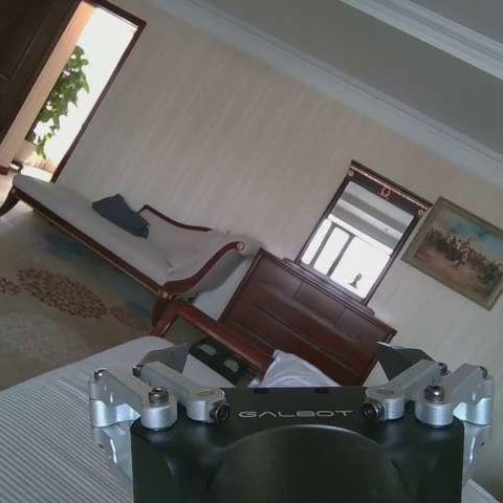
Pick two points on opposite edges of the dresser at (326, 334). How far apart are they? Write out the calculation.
Physical size ≈ 111.0 cm
Edges: (241, 284), (374, 363)
Apparent size = √((374 - 241)² + (363 - 284)²) = 155 px
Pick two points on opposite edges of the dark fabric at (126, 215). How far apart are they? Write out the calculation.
Physical size ≈ 44.5 cm
Edges: (101, 199), (148, 229)
Apparent size = √((148 - 101)² + (229 - 199)²) = 56 px
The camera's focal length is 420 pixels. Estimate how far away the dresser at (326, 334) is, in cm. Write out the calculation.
Distance from the camera = focal length × physical size / apparent size = 420 × 111.0 / 155 = 300.8 cm
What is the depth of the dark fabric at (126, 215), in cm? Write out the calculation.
Distance from the camera = focal length × physical size / apparent size = 420 × 44.5 / 56 = 333.8 cm
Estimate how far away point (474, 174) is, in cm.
328.4
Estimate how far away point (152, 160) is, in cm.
370.5
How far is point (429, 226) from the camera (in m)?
3.32
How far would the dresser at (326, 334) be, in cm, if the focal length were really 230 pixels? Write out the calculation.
Distance from the camera = focal length × physical size / apparent size = 230 × 111.0 / 155 = 164.7 cm
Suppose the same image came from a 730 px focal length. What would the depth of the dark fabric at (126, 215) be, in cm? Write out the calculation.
Distance from the camera = focal length × physical size / apparent size = 730 × 44.5 / 56 = 580.1 cm
